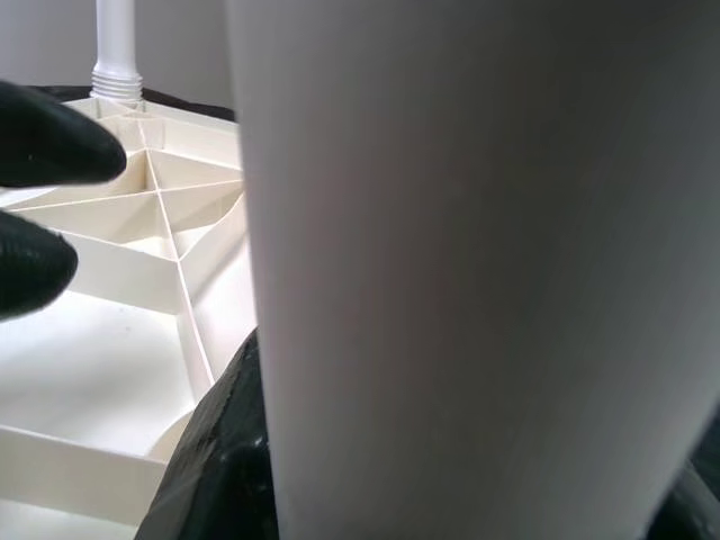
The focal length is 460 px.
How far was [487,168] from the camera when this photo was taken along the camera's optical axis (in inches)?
1.71

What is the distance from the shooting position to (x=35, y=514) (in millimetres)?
161

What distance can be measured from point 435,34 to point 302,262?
2.8cm

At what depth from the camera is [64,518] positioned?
0.16 m

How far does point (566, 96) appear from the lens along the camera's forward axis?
4.0cm

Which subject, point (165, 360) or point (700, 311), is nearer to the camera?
point (700, 311)

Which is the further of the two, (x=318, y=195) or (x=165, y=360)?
(x=165, y=360)

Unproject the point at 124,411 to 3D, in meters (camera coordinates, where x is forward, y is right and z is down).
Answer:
(0.213, -0.111, 0.069)

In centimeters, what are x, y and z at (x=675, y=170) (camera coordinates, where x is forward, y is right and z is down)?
(4.2, 3.0, -0.9)

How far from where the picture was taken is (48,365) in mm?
229

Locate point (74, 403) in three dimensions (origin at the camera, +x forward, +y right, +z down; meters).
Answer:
(0.211, -0.133, 0.065)

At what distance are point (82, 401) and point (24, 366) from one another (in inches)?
1.60

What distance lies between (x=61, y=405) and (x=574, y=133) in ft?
0.79

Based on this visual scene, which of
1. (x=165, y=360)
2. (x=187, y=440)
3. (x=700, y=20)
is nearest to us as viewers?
(x=700, y=20)

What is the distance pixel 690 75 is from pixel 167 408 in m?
0.23

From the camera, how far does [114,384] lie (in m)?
0.23

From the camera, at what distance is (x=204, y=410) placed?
75mm

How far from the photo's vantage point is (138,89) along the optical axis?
1.708 feet

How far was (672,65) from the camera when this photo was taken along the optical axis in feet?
0.13

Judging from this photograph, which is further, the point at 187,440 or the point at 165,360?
the point at 165,360

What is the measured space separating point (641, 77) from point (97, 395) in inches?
9.76

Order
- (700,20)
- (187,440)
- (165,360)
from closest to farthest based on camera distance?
(700,20) < (187,440) < (165,360)
